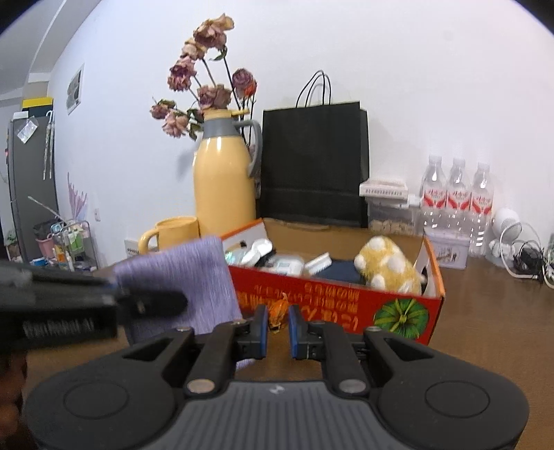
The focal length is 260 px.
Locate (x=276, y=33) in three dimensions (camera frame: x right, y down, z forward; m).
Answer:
(-0.003, -0.650, 0.572)

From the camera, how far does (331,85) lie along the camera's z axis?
0.57 m

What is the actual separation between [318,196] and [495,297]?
1.408 ft

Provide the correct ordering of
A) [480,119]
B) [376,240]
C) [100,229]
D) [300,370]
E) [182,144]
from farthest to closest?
[100,229] → [182,144] → [480,119] → [376,240] → [300,370]

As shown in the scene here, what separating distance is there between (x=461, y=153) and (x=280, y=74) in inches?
20.98

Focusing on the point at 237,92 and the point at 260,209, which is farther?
the point at 260,209

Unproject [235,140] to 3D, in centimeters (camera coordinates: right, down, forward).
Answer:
(-9.2, -23.4, 51.2)

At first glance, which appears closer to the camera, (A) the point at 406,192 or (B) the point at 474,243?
(A) the point at 406,192

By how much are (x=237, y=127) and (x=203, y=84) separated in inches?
16.54

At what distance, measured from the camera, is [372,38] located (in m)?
0.47

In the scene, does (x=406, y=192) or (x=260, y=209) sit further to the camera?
(x=260, y=209)

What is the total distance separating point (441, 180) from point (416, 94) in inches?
8.83

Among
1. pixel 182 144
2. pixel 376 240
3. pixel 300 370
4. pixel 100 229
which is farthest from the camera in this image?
pixel 100 229

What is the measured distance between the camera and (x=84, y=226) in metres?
1.45

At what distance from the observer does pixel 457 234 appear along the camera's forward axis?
0.44 meters

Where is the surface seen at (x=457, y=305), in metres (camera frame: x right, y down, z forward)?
(0.272, 0.085, 0.315)

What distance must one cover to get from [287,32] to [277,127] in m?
0.35

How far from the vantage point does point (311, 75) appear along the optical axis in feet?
1.91

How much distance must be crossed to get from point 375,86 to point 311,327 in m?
0.65

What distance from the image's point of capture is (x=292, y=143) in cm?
57.0

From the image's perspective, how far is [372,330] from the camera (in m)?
0.09

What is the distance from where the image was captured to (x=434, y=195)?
493mm

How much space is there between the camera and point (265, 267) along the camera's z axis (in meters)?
0.36
